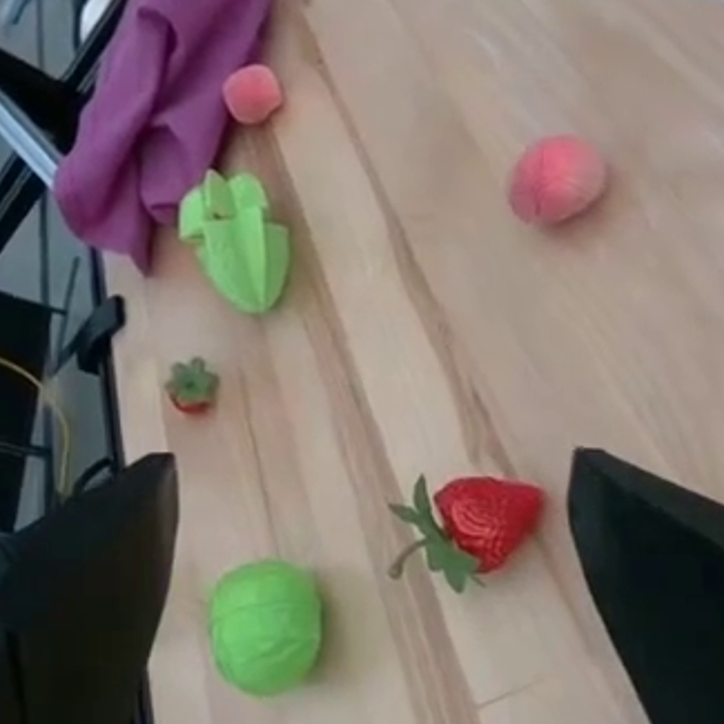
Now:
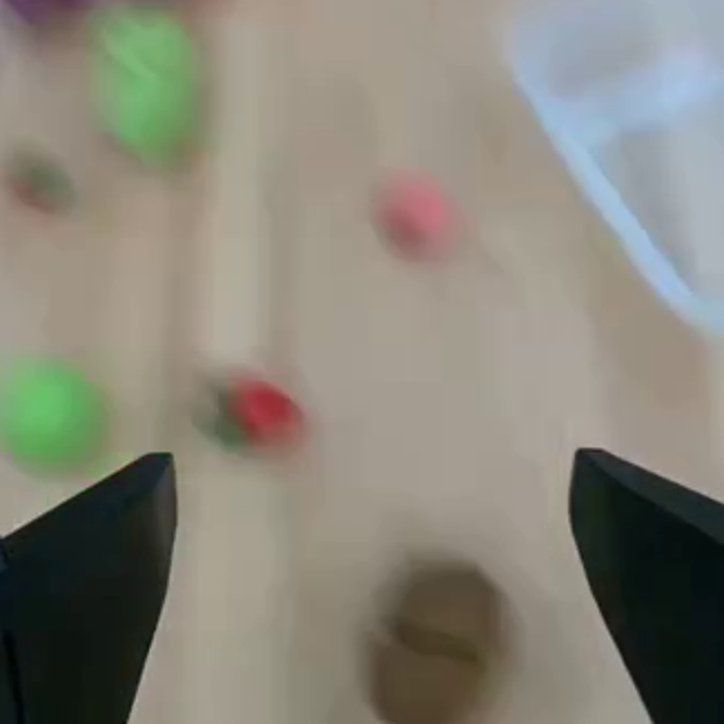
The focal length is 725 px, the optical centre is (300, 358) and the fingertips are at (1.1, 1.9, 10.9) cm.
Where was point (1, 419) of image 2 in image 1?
[217, 647]
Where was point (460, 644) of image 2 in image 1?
out of view
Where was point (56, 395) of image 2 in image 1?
[255, 602]
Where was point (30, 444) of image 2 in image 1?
[242, 671]
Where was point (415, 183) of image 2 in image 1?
[549, 147]
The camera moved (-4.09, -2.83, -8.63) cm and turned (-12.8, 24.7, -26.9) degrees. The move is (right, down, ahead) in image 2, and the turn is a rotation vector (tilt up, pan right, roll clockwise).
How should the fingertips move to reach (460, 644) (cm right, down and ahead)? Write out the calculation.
Same point in image 1: out of view, so can't triangulate
Depth by eye ~ 27.3 cm
Right of the camera ~ 6.1 cm
Down from the camera ~ 10.9 cm
Offset = (right, down, depth) - fingertips = (6.1, 10.9, 27.3) - (1.1, 1.9, 10.9) = (5.0, 9.0, 16.4) cm
Between the fingers? no
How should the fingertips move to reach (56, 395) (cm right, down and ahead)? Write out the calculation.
Same point in image 1: (255, 602)
Lens distortion: small
With the camera's turn undone = (255, 602) rotated by (12.8, -24.7, 26.9) degrees = (-154, 329)
Parallax in x = -154 - 56 = -210 px
Pixels from centre = -154 - 300 = -454 px
Depth = (focal length * move right - pixels from centre * move ahead) / parallax = (725 * (-4.09) - (-454) * (-8.63)) / (-210) = (-2965.25 - 3918.02) / (-210) = -6883.27 / (-210) = 32.8 cm
Right of the camera = (x - centre x) * depth / focal length = (56 - 300) * 32.8 / 725 = -11.0 cm
Down from the camera = (y - centre y) * depth / focal length = (395 - 358) * 32.8 / 725 = 1.7 cm
Offset = (right, down, depth) - fingertips = (-11.0, 1.7, 32.8) - (1.1, 1.9, 10.9) = (-12.1, -0.2, 21.9) cm
Between the fingers? no
